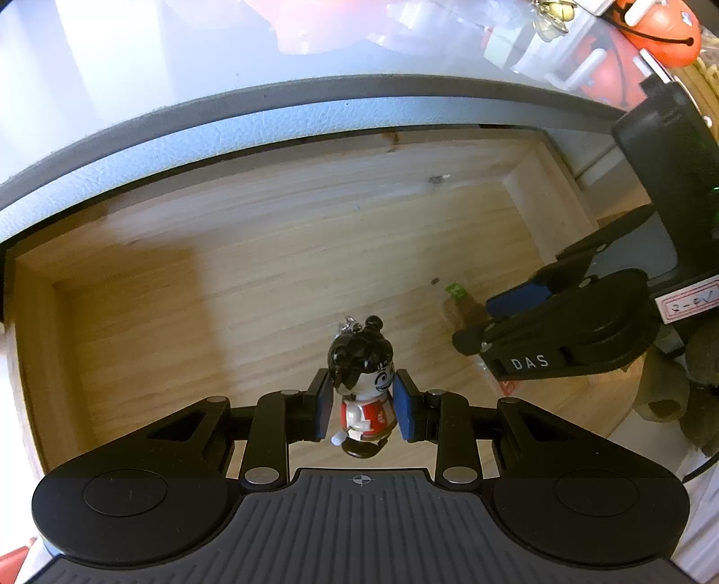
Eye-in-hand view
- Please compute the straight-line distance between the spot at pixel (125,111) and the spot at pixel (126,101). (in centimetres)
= 0.8
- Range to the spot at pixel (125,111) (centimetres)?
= 10.5
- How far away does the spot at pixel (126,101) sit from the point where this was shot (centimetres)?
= 10.6
